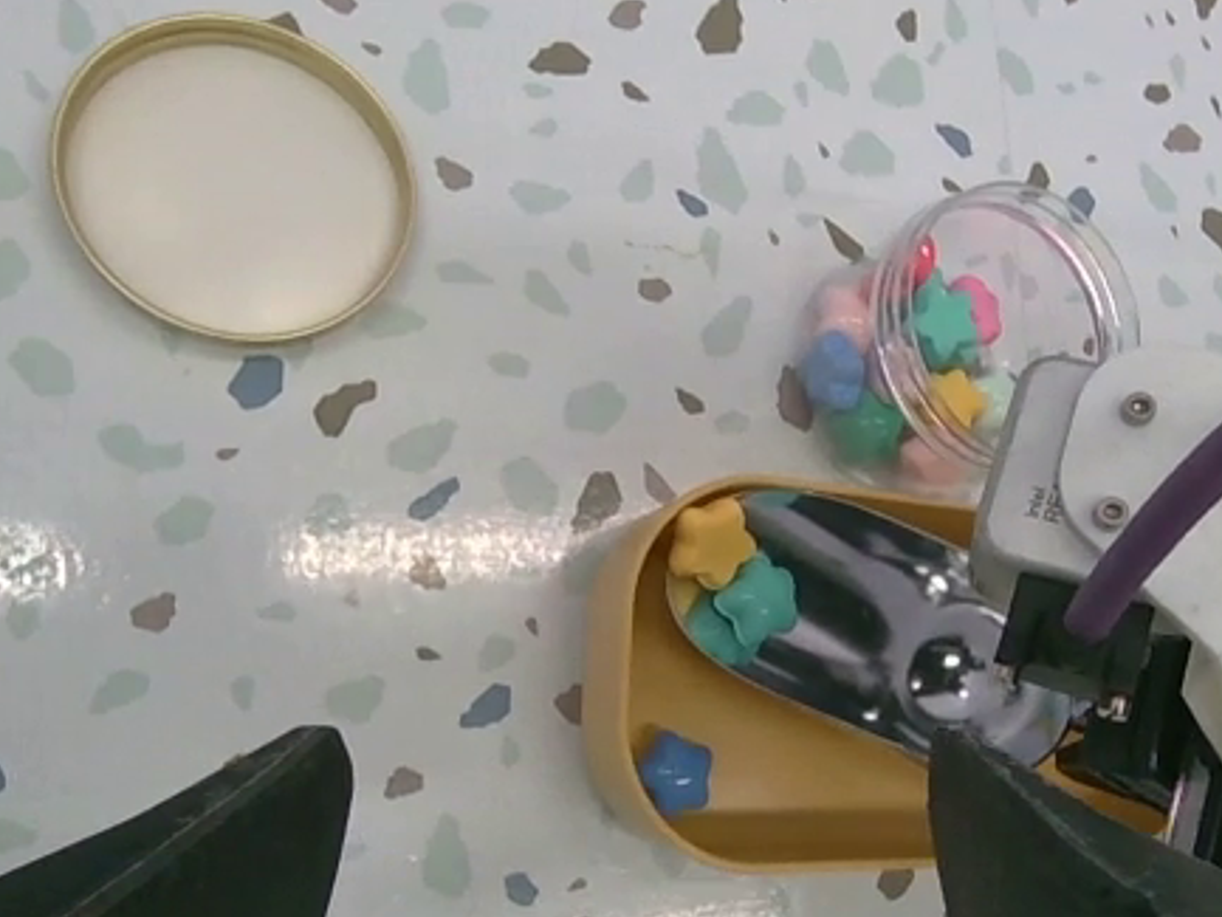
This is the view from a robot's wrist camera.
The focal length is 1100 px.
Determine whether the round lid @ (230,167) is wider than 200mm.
Nope
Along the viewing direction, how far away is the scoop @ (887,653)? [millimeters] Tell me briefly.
Somewhere near 299mm.
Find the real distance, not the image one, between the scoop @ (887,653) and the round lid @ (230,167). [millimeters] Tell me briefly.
Somewhere around 215mm.
